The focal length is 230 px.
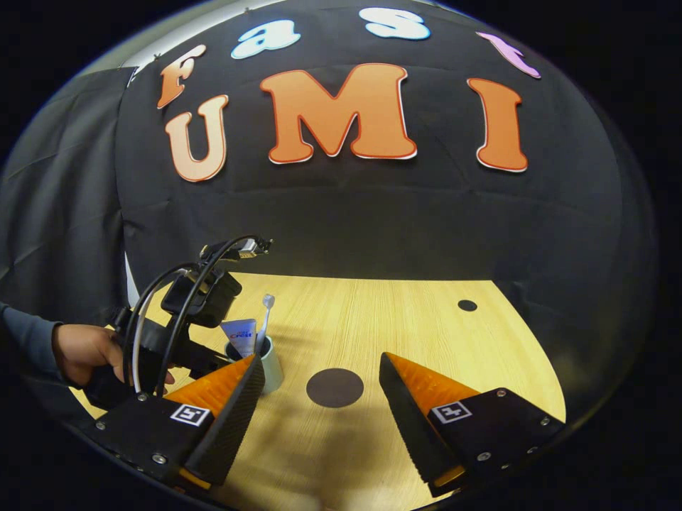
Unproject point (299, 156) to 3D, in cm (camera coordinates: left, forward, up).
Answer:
(10.1, 53.5, 29.4)

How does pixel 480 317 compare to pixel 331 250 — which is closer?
pixel 480 317

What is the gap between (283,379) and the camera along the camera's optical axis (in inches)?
13.71

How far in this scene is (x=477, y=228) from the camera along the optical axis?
525mm

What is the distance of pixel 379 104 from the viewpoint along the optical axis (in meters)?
0.417

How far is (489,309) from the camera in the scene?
0.477 meters

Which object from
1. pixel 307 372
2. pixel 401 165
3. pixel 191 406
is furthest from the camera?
pixel 401 165

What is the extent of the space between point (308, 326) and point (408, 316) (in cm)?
23.7

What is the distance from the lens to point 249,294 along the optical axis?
0.655 meters

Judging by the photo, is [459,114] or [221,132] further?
[221,132]

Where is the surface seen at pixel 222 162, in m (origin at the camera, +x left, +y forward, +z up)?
(0.359, 0.582, 0.333)

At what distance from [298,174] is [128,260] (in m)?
0.867

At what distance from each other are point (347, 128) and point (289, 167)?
0.194 meters

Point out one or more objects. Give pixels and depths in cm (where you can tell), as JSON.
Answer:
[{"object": "toothbrush", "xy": [266, 319]}, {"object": "tube", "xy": [241, 335]}, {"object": "cup", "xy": [271, 366]}, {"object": "coaster", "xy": [335, 387], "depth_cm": 32.9}, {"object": "bench", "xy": [429, 333], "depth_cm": 44.0}]

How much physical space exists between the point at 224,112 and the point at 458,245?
2.640ft

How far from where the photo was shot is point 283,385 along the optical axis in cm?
33.6

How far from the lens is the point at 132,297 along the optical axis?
74.3 centimetres

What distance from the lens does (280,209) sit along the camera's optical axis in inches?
24.94
